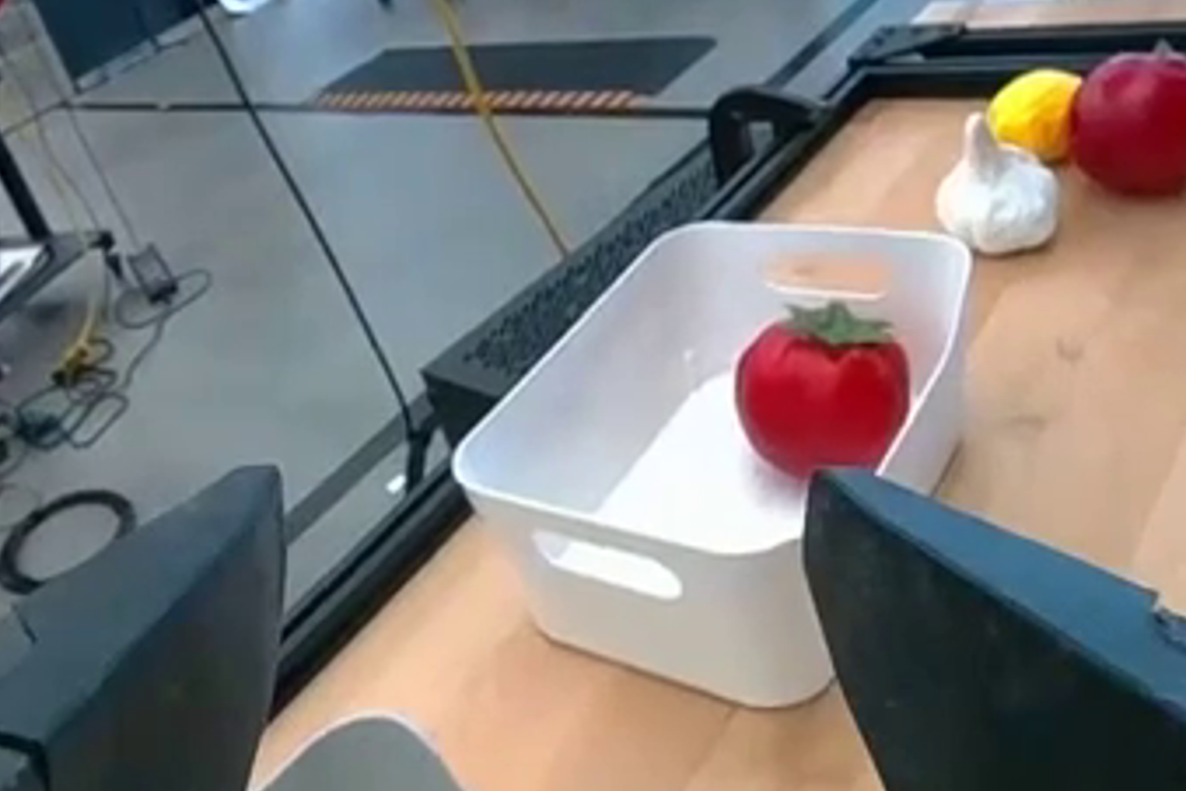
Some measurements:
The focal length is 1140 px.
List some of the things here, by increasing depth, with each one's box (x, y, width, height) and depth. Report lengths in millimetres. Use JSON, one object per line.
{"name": "red tomato", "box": [735, 304, 175, 176], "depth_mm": 406}
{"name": "white plastic basket", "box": [455, 224, 518, 483], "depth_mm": 496}
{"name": "white garlic bulb", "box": [934, 112, 126, 144], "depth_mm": 563}
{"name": "yellow lemon", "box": [987, 70, 94, 94], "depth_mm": 619}
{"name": "black floor mat", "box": [311, 38, 406, 74], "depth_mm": 3584}

